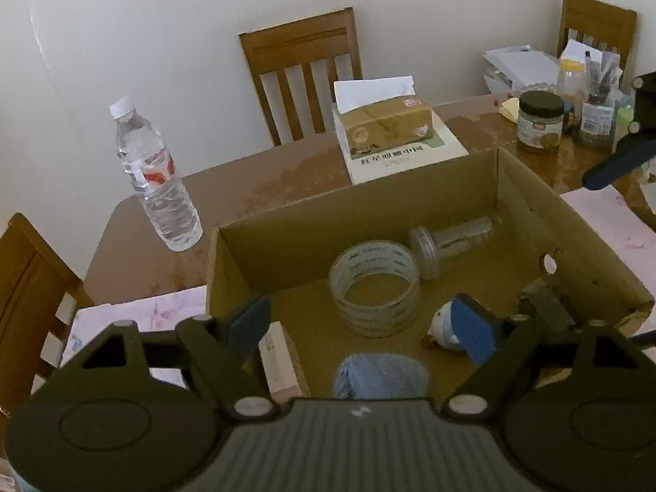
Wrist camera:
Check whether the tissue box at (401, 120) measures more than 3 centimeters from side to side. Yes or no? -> yes
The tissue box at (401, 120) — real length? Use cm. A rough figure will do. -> 13
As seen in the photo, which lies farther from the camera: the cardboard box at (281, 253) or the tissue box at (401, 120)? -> tissue box
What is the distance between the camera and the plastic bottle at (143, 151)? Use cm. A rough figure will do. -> 38
